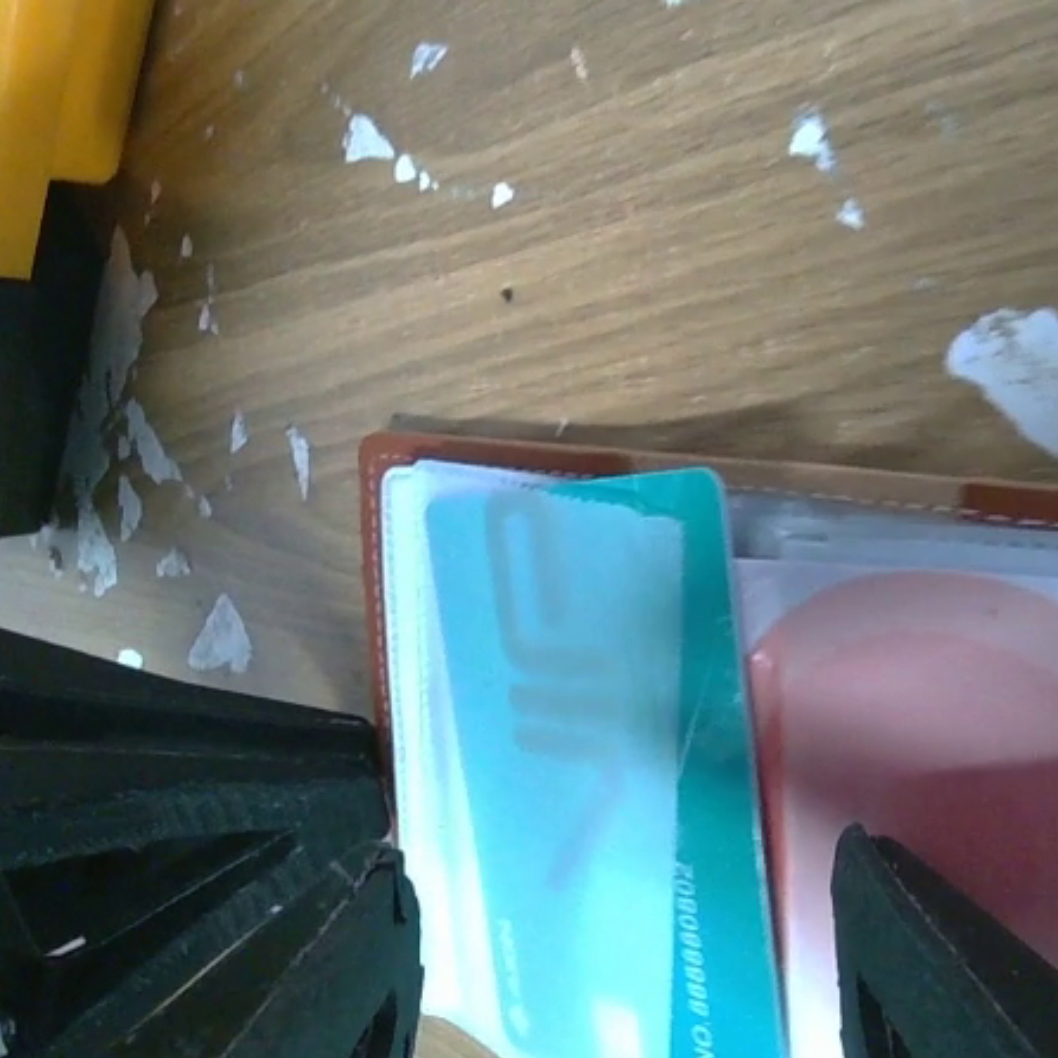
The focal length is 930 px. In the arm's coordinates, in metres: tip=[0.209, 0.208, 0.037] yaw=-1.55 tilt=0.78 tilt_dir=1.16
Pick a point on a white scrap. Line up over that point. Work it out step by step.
White scrap: pixel (1028, 361)
Going straight down, the gripper lands at: (725, 837)
Offset right in the image ~ 0.028 m
Offset up in the image ~ 0.053 m
Image right, in the arm's axes = (cos(yaw), sin(yaw)) = (cos(-1.55), sin(-1.55)) = (0.021, -1.000)
Image up, in the arm's axes = (-sin(yaw), cos(yaw)) = (1.000, 0.021)
Move = offset right * image right + offset up * image up = 0.028 * (0.021, -1.000) + 0.053 * (1.000, 0.021) = (0.054, -0.027) m
Target = tip + move = (0.209, 0.208) + (0.054, -0.027) = (0.263, 0.181) m
Distance to move = sqrt(0.054**2 + (-0.027)**2) = 0.060 m
Lined up to begin with (within 0.02 m)? 0.060 >= 0.02, so no
